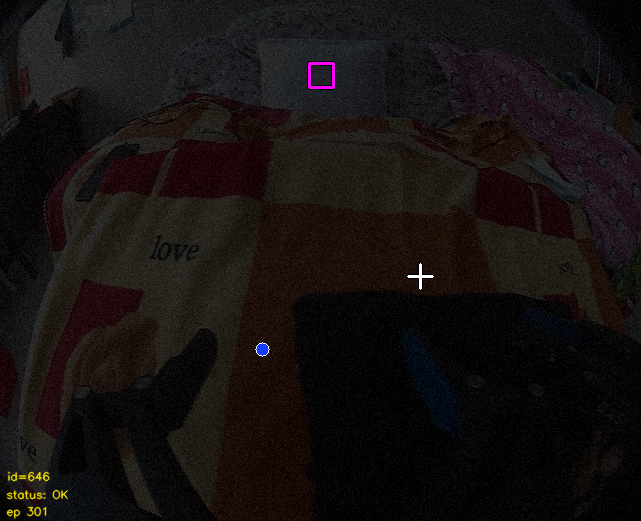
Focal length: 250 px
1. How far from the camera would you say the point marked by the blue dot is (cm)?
about 15.1 centimetres
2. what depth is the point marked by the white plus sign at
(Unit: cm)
about 19.1 centimetres
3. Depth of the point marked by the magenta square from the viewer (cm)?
about 55.8 centimetres
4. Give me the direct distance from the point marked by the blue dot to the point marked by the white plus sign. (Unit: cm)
about 13.7 centimetres
